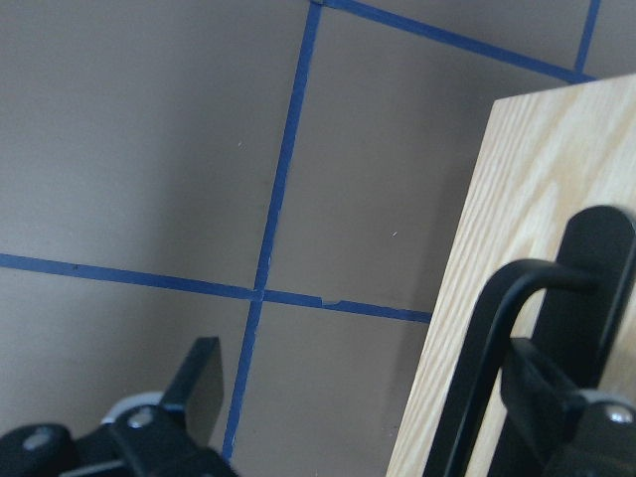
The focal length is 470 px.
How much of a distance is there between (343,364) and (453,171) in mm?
193

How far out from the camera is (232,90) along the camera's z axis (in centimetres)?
34.9

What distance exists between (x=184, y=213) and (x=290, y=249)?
88 mm

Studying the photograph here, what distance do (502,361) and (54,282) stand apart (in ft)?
1.079

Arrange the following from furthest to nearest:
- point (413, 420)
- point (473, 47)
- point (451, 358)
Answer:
point (473, 47) > point (413, 420) > point (451, 358)

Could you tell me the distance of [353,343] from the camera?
407mm

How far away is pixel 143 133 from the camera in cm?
34.1

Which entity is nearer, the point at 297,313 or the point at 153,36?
the point at 153,36

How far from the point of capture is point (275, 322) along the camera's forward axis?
0.388 metres

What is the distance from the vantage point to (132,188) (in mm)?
346

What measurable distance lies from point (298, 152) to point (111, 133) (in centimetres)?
13.8

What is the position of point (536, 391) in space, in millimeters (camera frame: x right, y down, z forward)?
(54, 40, 119)

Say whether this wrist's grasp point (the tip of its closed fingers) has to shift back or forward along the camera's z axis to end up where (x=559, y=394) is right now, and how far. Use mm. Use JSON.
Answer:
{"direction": "back", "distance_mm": 49}

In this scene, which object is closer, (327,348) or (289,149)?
(289,149)

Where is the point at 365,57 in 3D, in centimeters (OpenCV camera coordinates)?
(3.1, -14.2, 36.6)

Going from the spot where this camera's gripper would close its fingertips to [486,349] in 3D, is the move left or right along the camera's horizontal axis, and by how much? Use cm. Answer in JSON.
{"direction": "right", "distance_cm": 3.6}

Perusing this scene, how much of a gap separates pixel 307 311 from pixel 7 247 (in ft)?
0.752

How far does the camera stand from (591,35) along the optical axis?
40.5 cm

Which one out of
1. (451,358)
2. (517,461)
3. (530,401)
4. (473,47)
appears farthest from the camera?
(473,47)

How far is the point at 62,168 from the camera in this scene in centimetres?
33.4

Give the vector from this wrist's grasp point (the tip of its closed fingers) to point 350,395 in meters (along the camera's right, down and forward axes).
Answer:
(0.010, 0.102, 0.256)

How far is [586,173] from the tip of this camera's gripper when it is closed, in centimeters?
11.9

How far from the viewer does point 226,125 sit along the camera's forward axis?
35.3 cm

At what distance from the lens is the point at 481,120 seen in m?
0.396

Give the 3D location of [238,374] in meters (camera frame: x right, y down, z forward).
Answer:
(-0.073, 0.115, 0.390)

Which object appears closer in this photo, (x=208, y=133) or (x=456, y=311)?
(x=456, y=311)

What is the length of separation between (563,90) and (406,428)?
0.204 meters
